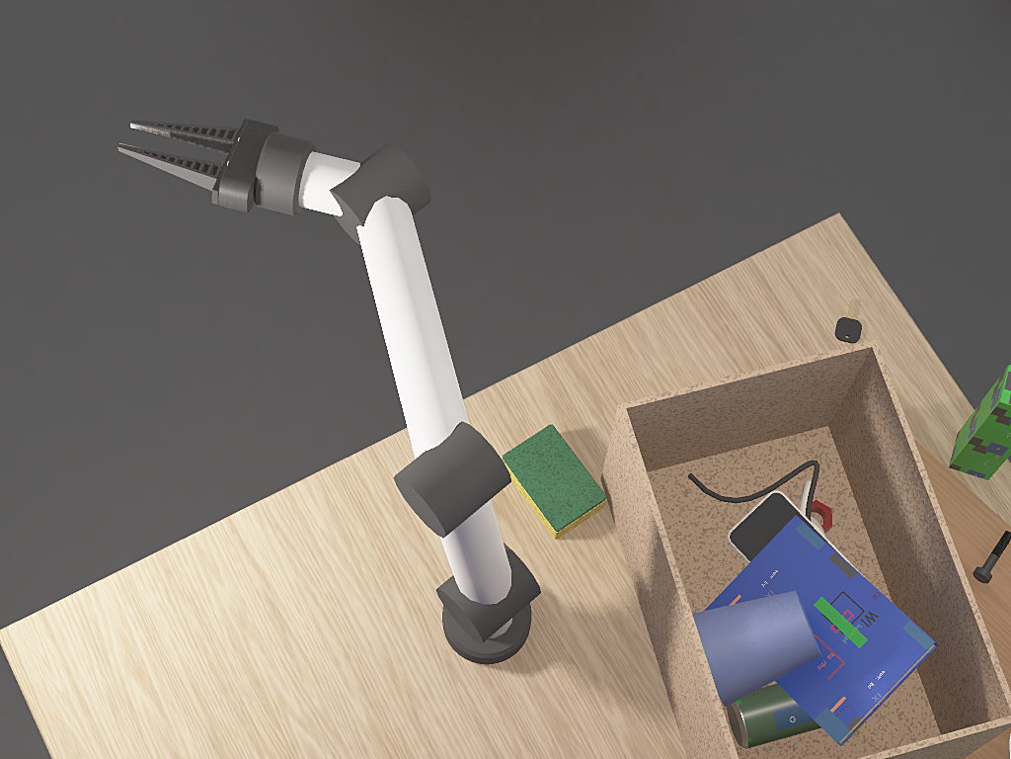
From where this photo was taken, how far away is the key seen at (848, 326)? Reply in plain English.
=> The distance between the lens and the key seen at (848, 326) is 1.95 meters.
How far away does the bolt seen at (992, 559) sit from the point where this was shot? Reply in plain English.
=> The distance from the camera to the bolt seen at (992, 559) comes out to 1.85 meters.
the depth at pixel (660, 39)? Reply in plain English.
=> The camera sees pixel (660, 39) at a depth of 3.10 meters.
What distance is the book seen at (839, 626) from the camera at? Reply in plain English.
=> The book seen at (839, 626) appears at a camera distance of 1.66 meters.
Less than 4 meters from the camera: is that where pixel (13, 585) is?
=> yes
